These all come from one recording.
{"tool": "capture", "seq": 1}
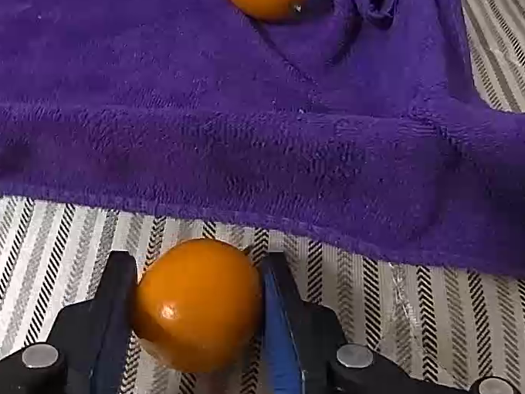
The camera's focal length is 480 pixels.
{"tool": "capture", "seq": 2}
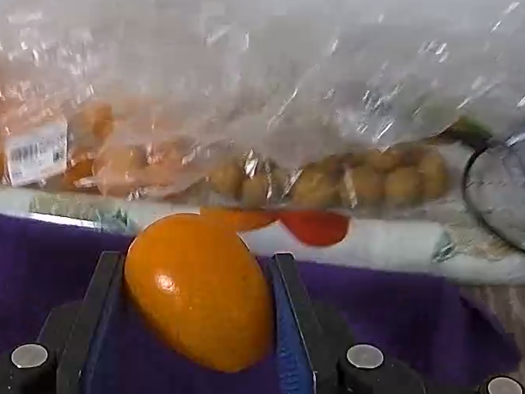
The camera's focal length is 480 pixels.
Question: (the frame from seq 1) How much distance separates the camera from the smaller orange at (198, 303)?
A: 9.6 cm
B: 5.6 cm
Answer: A

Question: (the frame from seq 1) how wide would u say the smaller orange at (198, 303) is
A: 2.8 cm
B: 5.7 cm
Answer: A

